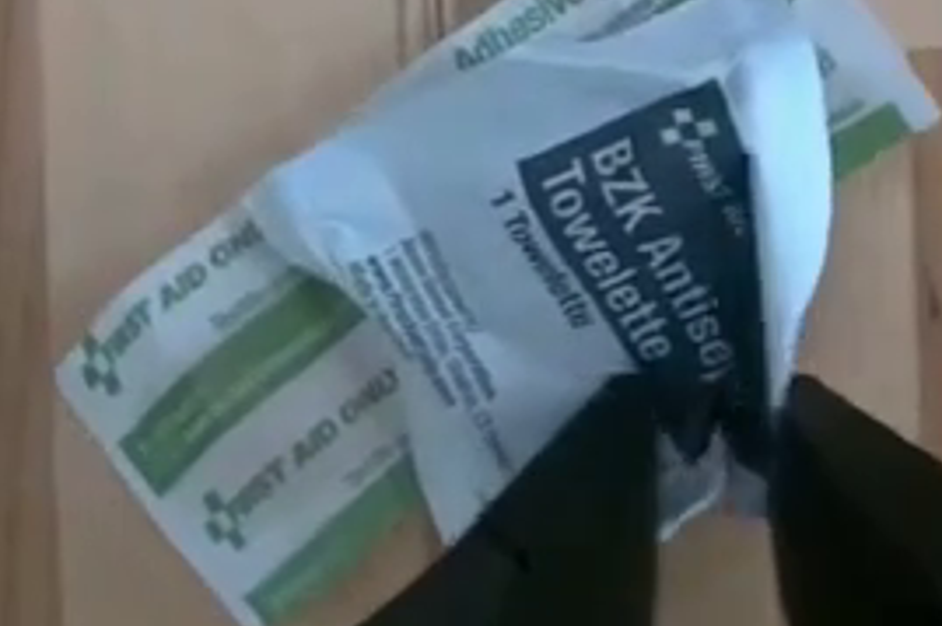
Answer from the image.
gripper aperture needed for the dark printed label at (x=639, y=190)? Looks like 0.6 in.
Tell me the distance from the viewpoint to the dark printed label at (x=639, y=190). Maybe 3.2 in.
